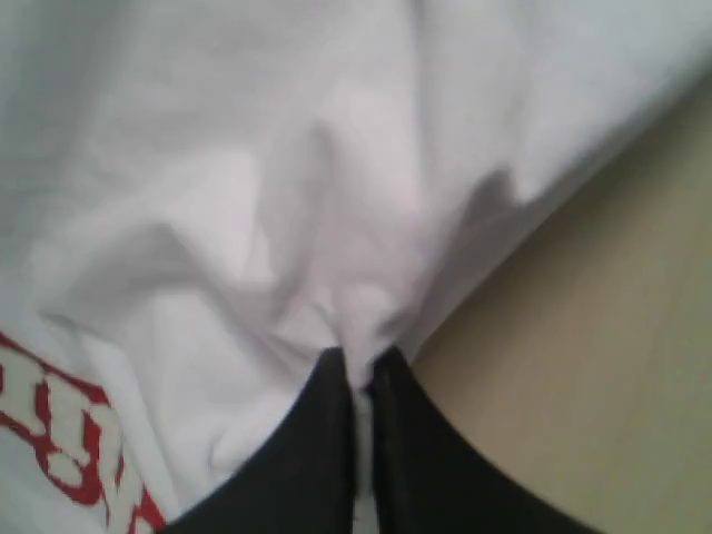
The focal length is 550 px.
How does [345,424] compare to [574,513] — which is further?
[574,513]

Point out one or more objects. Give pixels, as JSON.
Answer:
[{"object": "cloth", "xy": [335, 200]}]

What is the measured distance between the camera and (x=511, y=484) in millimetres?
68

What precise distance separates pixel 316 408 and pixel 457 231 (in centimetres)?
5.4

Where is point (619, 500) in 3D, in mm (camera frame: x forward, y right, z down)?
(135, 65, 63)

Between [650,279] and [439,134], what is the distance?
2.09 inches

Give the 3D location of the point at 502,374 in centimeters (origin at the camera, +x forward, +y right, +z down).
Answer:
(13.6, 3.7, 3.3)

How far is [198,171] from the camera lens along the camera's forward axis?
15.4 cm

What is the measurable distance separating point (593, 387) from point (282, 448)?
0.082 metres

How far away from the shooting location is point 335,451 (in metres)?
0.078

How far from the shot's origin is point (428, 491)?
66mm

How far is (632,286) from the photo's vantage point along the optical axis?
116 millimetres

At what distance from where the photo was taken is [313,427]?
0.084 meters

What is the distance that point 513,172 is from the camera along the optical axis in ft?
0.379

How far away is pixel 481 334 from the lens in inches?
5.30

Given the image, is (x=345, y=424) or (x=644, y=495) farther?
(x=644, y=495)

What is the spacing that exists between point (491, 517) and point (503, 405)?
8.3 centimetres
